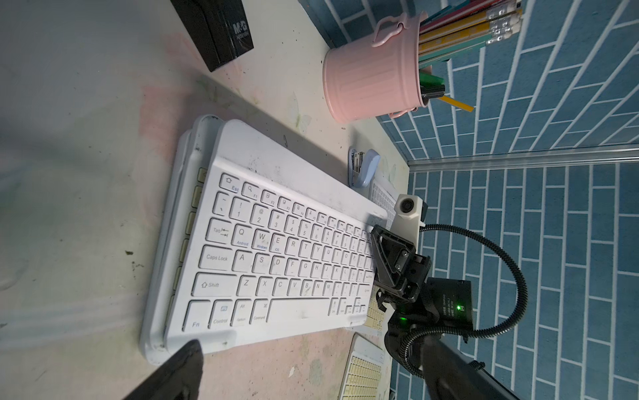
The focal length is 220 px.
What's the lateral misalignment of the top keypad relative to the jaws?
1.2 inches left.
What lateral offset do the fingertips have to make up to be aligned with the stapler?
3.4 inches right.
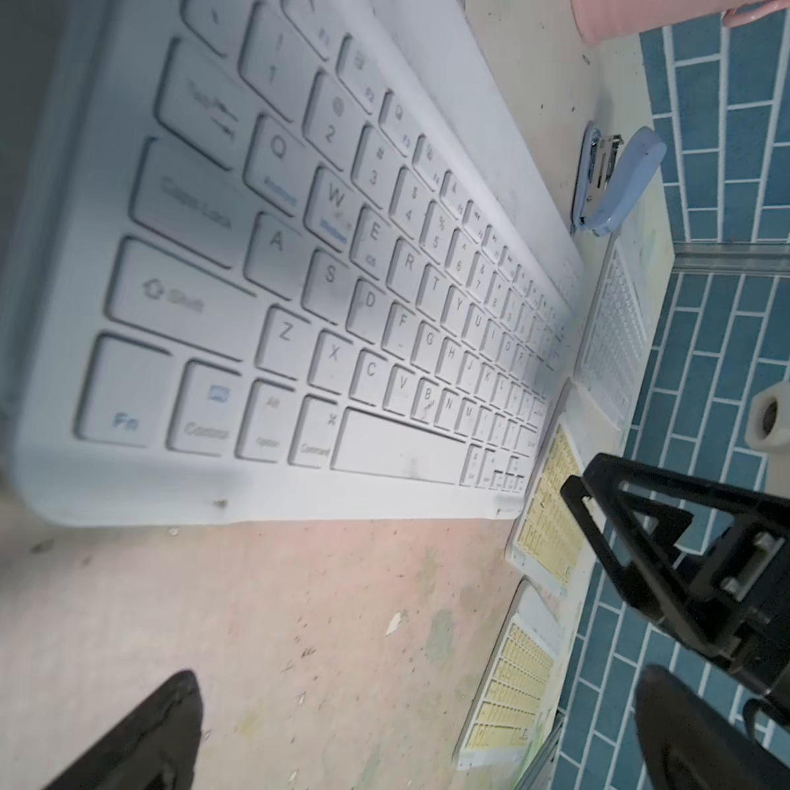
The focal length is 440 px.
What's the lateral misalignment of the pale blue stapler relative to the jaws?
4.9 inches right.
